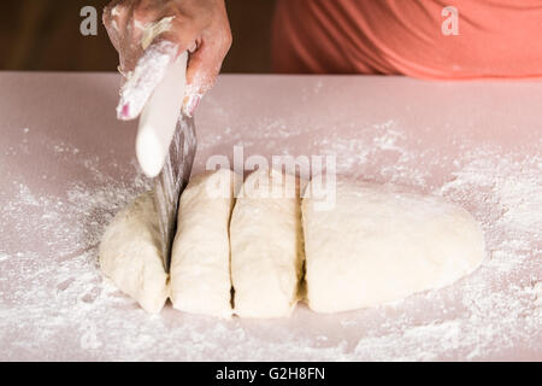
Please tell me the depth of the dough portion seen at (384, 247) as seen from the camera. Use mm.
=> 908 millimetres.
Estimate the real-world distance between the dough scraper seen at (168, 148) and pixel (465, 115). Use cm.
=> 36.8 centimetres.
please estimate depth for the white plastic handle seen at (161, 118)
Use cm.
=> 85.3 centimetres.
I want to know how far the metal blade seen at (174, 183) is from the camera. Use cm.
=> 95.6 centimetres.
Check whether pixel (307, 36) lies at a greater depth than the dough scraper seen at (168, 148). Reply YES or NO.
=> YES.
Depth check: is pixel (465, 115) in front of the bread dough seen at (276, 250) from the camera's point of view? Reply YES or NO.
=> NO.
